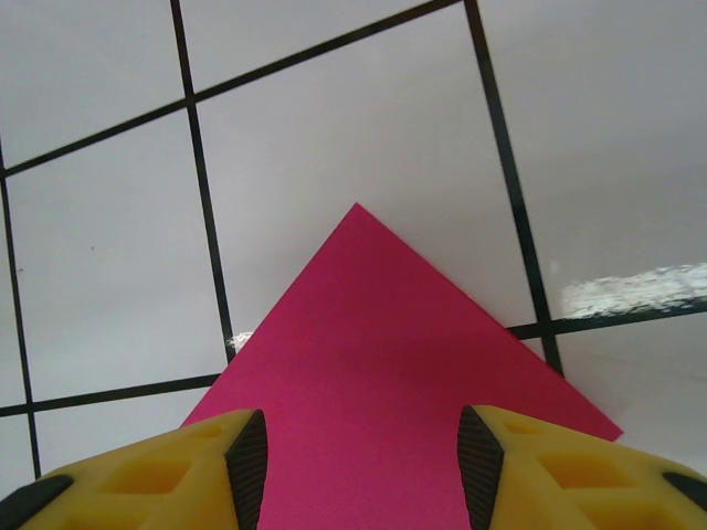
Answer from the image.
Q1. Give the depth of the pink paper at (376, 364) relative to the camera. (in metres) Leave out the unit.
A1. 0.133

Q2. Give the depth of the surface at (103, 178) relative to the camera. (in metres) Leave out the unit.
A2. 0.169

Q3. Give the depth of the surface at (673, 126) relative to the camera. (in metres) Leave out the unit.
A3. 0.111

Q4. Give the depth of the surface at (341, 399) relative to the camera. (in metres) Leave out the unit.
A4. 0.136

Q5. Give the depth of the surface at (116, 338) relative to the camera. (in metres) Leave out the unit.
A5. 0.165

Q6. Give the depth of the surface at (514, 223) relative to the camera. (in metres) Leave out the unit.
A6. 0.122

